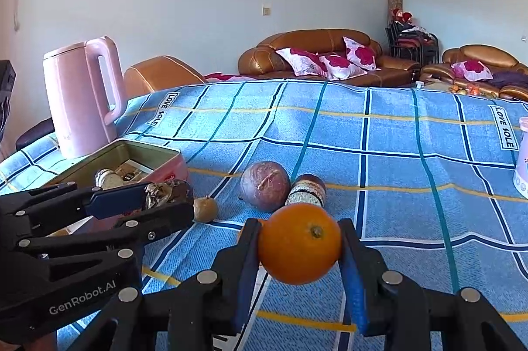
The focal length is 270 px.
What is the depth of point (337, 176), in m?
0.300
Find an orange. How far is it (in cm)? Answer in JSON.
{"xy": [299, 248], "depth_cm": 9.5}
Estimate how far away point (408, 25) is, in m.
3.373
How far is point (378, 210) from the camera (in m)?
0.241
